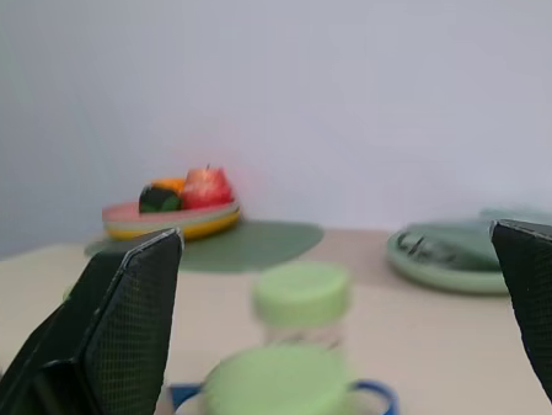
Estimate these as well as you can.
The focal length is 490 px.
- camera proximity the surface at column 96, row 100 vs the surface at column 337, row 329: surface at column 337, row 329
- distance from the surface at column 462, row 277 to the surface at column 489, row 293 (centimetres): 2.9
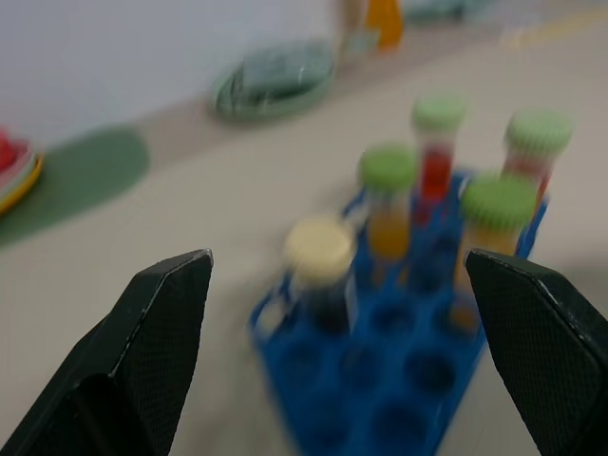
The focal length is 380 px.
- camera proximity the surface at column 180, row 309 vs the surface at column 440, row 433: surface at column 180, row 309
- distance from the surface at column 440, row 433 to the surface at column 476, row 238 (centimetres): 9.8
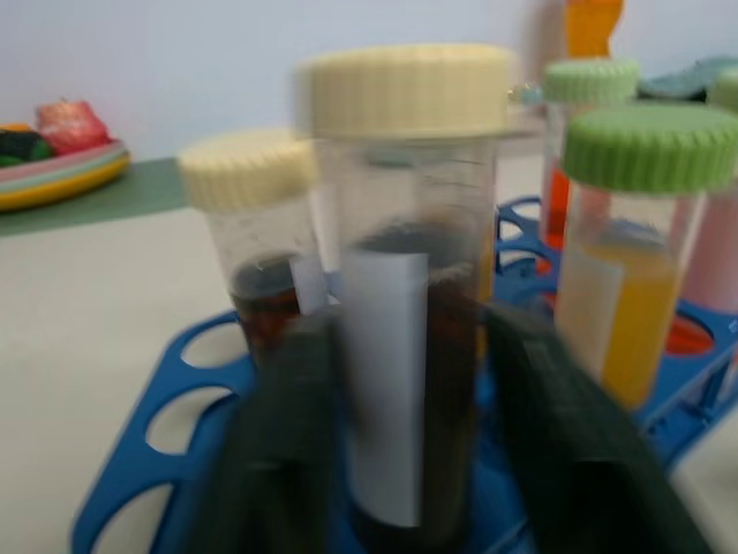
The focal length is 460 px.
- camera proximity the surface at column 572, row 104 vs the surface at column 670, row 132: surface at column 670, row 132
- distance from the surface at column 487, row 206 to the surface at column 449, row 76 (centimetres): 2.8
